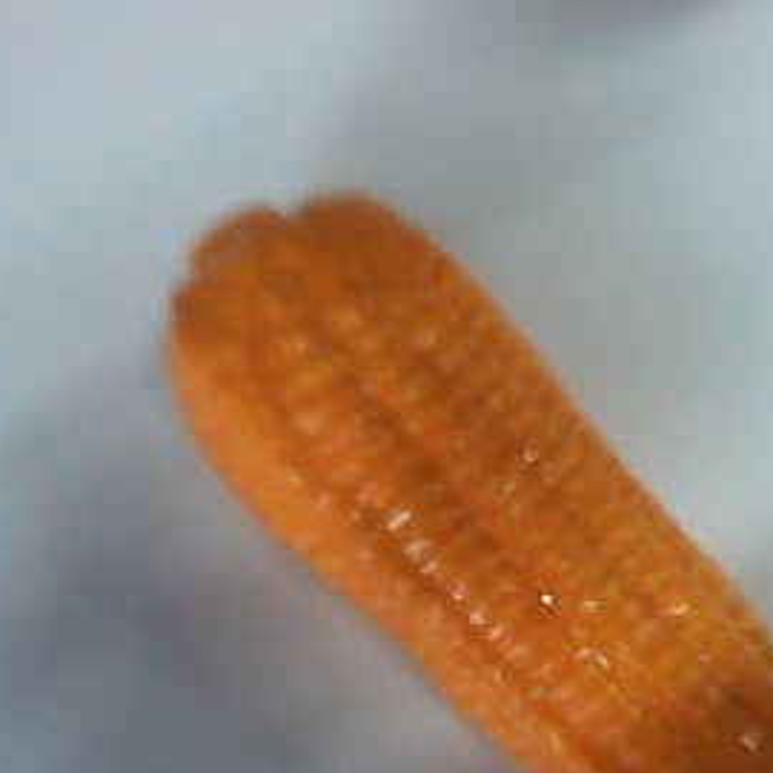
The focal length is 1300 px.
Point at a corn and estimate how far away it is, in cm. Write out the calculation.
Pixel: (508, 553)
Opposite edges: (419, 669), (631, 476)
Apparent size = sqrt((631 - 419)^2 + (669 - 476)^2) = 287 px
Actual size: about 4.3 cm
Depth = focal length * actual size / apparent size = 1300 * 4.3 / 287 = 19.5 cm
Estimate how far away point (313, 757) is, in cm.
22.4
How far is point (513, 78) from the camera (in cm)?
23.7
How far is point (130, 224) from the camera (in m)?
0.230
